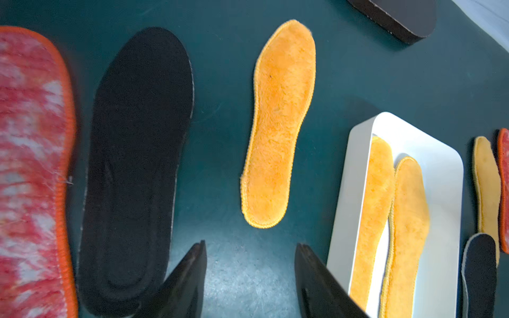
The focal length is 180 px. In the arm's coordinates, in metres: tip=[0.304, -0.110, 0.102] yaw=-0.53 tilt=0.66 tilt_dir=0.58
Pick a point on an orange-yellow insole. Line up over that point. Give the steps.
Orange-yellow insole: at (285, 69)
Spot straight below the gripper: (223, 217)
Gap right in the picture ≈ 0.069 m
Gap up in the picture ≈ 0.157 m
Picture right, in the arm's axes = (cos(yaw), sin(yaw)) = (cos(-0.53), sin(-0.53)) = (0.863, -0.506)
Picture up, in the arm's axes = (-sin(yaw), cos(yaw)) = (0.506, 0.863)
Move = gap right × picture right + gap up × picture up = 0.069 × (0.863, -0.506) + 0.157 × (0.506, 0.863) = (0.139, 0.101) m
Target = tip + move = (0.304, -0.110) + (0.139, 0.101) = (0.443, -0.009) m
Distance to move = √(0.139² + 0.101²) = 0.172 m
Lined up to begin with (within 0.02 m)? 0.172 ≥ 0.02, so no
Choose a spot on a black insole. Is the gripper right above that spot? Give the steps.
Black insole: at (144, 102)
Spot straight below the gripper: (223, 217)
Gap right in the picture ≈ -0.075 m
Gap up in the picture ≈ 0.102 m
Picture right, in the arm's axes = (cos(yaw), sin(yaw)) = (cos(-0.53), sin(-0.53)) = (0.863, -0.506)
Picture up, in the arm's axes = (-sin(yaw), cos(yaw)) = (0.506, 0.863)
Move = gap right × picture right + gap up × picture up = -0.075 × (0.863, -0.506) + 0.102 × (0.506, 0.863) = (-0.013, 0.126) m
Target = tip + move = (0.304, -0.110) + (-0.013, 0.126) = (0.291, 0.016) m
Distance to move = √((-0.013)² + 0.126²) = 0.127 m
Lined up (within 0.02 m)? 0.127 ≥ 0.02, so no
